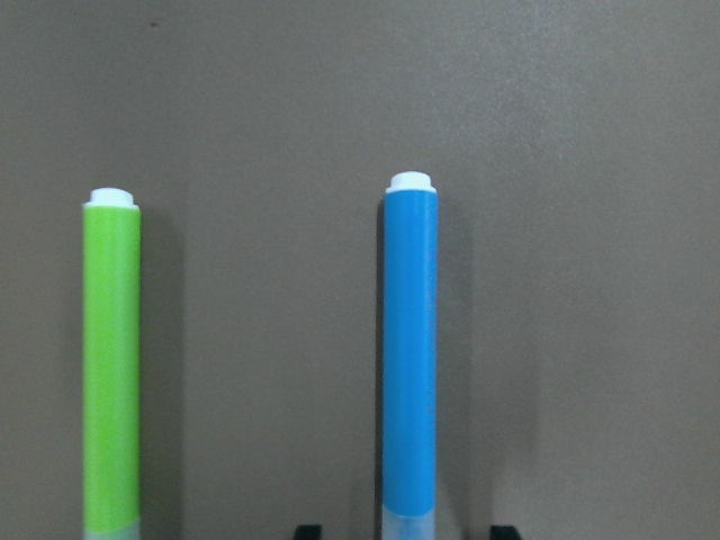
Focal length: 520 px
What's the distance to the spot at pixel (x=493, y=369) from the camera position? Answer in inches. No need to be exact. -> 6 in.
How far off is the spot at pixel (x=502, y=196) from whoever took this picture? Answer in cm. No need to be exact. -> 16 cm.
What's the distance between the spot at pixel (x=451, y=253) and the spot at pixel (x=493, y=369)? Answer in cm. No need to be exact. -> 4 cm.
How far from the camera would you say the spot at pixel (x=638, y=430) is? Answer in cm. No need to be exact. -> 16 cm.
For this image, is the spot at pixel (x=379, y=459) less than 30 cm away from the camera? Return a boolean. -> True
